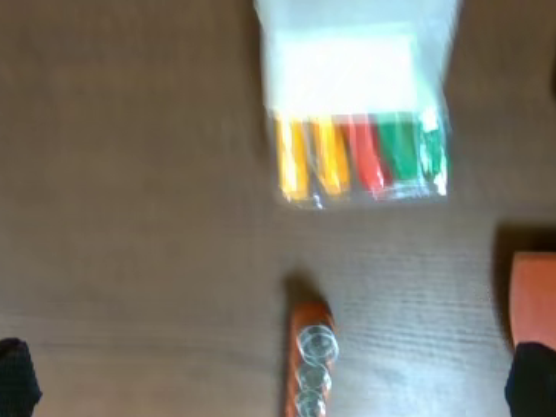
measured depth of the spot at (52, 229): 8 inches
lens-to-spot at (475, 388) distance: 10 inches
the spot at (339, 326) depth estimate: 9 inches
